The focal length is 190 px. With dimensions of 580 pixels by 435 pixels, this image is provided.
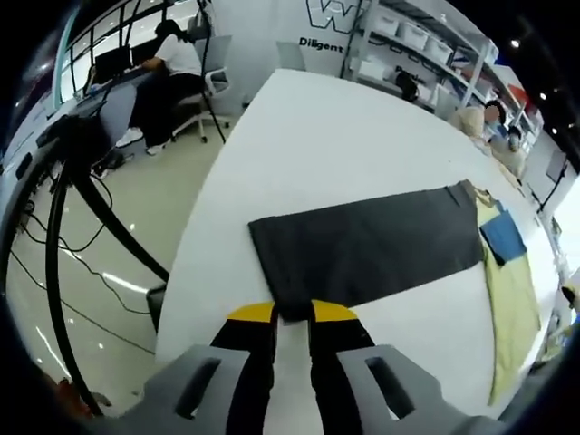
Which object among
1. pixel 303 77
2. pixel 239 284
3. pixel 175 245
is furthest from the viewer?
pixel 175 245

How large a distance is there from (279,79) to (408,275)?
64.2cm

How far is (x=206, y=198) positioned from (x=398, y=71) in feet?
9.24

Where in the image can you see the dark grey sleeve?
(372,245)

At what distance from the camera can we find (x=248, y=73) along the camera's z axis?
5.297ft

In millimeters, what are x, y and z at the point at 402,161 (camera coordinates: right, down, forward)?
(186, -96, 283)

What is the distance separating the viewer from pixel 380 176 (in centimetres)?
24.1

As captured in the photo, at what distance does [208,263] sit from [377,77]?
6.862 feet

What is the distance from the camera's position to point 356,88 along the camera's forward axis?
0.61m

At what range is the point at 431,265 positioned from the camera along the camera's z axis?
0.16 m

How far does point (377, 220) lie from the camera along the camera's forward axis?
0.622 feet

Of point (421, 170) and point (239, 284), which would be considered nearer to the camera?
point (239, 284)

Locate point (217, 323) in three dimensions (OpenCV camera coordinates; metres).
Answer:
(-0.054, 0.075, 0.112)

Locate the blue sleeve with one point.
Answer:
[504, 237]

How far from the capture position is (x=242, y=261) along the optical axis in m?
0.14

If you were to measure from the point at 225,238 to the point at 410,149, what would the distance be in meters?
0.38

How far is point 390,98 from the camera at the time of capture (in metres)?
0.65

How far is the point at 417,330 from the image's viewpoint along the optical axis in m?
0.12

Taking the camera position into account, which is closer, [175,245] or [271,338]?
[271,338]
